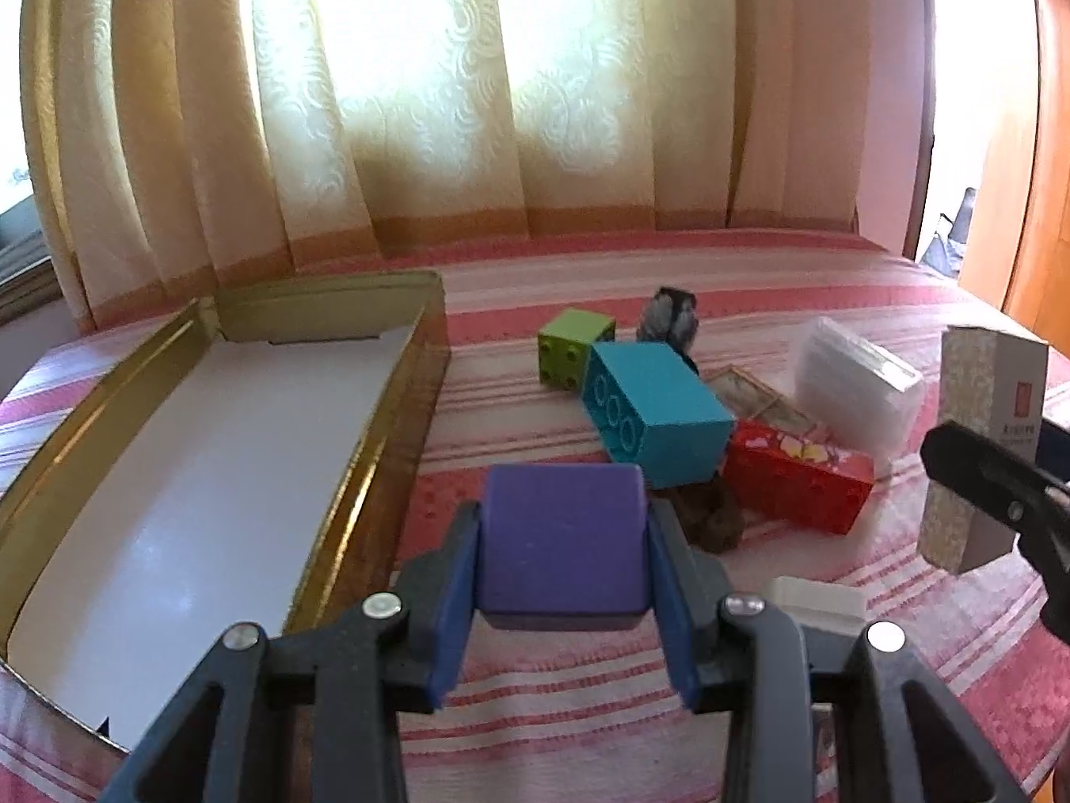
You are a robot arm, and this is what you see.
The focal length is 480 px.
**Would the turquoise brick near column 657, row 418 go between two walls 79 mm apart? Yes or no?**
yes

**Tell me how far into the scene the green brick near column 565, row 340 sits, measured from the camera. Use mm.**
254 mm

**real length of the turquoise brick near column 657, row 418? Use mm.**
74 mm

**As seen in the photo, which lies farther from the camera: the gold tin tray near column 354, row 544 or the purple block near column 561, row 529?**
the gold tin tray

